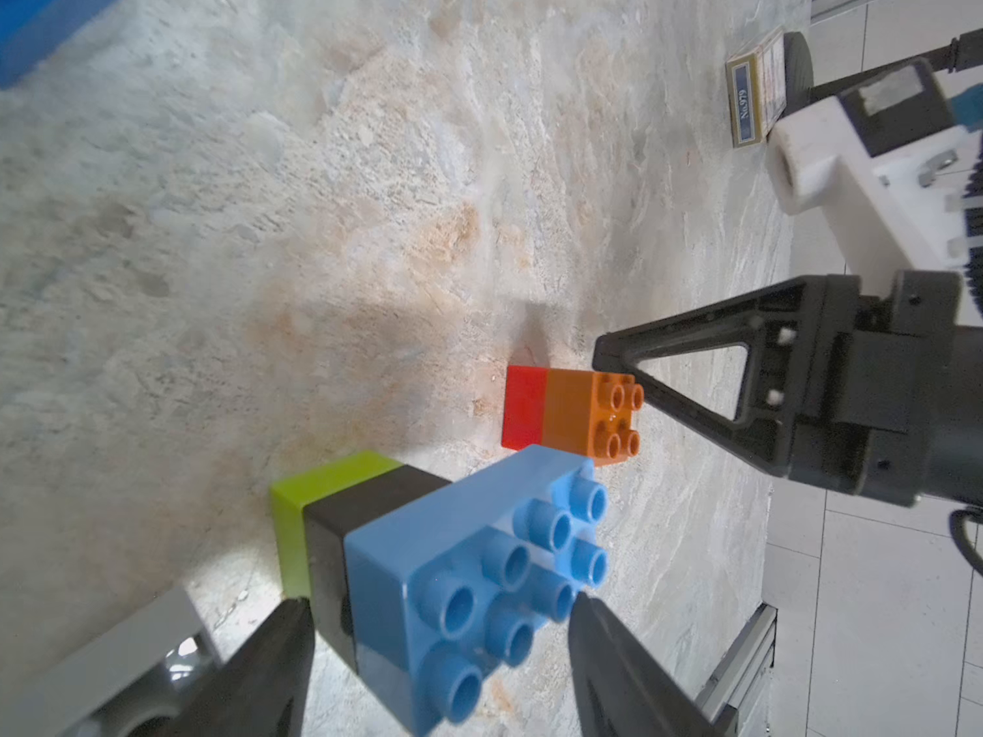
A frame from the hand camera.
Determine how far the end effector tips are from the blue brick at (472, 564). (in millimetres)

Roughly 24 millimetres

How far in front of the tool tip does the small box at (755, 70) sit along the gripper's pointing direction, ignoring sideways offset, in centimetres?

Roughly 30.4 centimetres

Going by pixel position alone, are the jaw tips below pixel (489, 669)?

No

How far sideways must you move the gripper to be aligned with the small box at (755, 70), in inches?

8.7 inches to the right

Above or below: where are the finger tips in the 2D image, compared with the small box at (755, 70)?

Below

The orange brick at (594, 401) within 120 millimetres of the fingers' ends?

Yes

